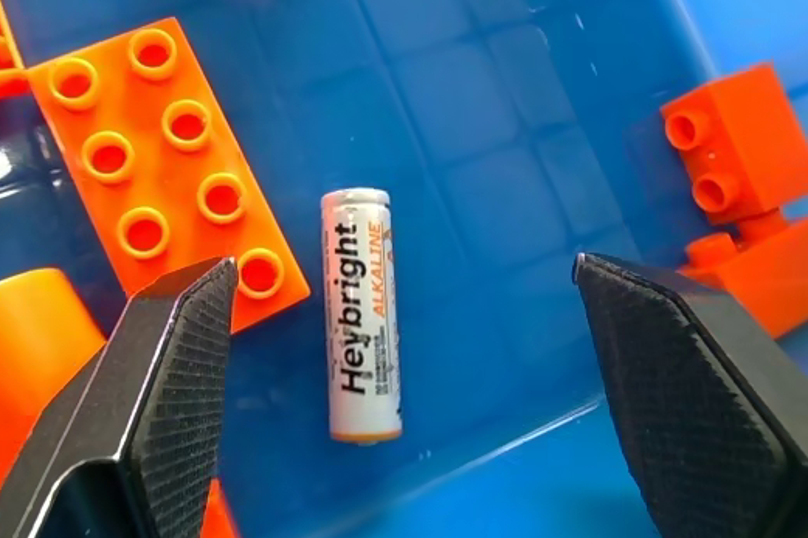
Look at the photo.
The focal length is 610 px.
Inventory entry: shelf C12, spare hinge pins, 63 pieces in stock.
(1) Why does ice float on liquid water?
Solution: Ice floats because water expands as it freezes, making ice less dense than liquid water.
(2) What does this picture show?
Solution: A small white cylinder with printed lettering lies on a blue plastic surface among orange toy bricks, with dark gripper fingers on both sides.
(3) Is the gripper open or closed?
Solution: It is open.
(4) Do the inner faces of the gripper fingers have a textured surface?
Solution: Yes, their inner faces are covered in a fine ridged texture.
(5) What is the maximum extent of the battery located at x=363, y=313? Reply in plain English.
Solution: The span of the battery located at x=363, y=313 along its longest direction is 1.9 in.
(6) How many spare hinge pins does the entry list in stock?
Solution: 63 pieces
